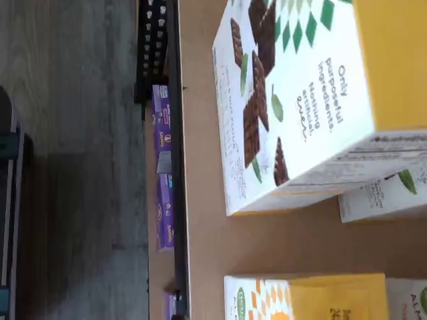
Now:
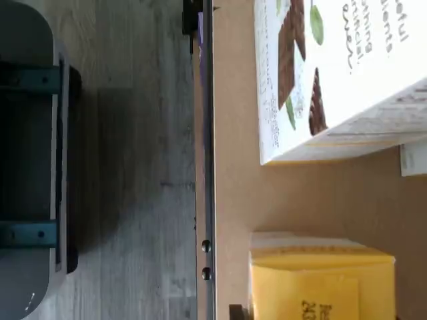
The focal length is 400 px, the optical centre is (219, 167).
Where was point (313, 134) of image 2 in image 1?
[277, 185]
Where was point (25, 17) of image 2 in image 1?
out of view
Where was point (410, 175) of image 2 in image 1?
[349, 221]
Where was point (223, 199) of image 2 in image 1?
[196, 248]
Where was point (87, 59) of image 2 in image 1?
[38, 125]
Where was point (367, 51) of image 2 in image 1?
[316, 127]
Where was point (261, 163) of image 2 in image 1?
[228, 214]
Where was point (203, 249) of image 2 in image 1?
[174, 297]
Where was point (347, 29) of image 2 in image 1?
[301, 112]
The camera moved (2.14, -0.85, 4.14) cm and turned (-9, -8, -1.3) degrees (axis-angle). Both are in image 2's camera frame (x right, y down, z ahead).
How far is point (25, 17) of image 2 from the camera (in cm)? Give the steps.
Same point in image 1: out of view, so can't triangulate
Depth ≈ 65.2 cm
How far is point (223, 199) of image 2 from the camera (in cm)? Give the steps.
Same point in image 1: (196, 248)
Lens distortion: small
With the camera's turn undone = (196, 248) rotated by (9, 8, 1.3) degrees = (251, 184)
Disparity in x = 251 - 223 = 28 px
Pixels from centre = 251 - 219 = 32 px
Depth = (focal length · move right - pixels from centre · move ahead) / disparity = (400 · 2.14 - 32 · 4.14) / 28 = (856 - 132.48) / 28 = 723.52 / 28 = 25.8 cm
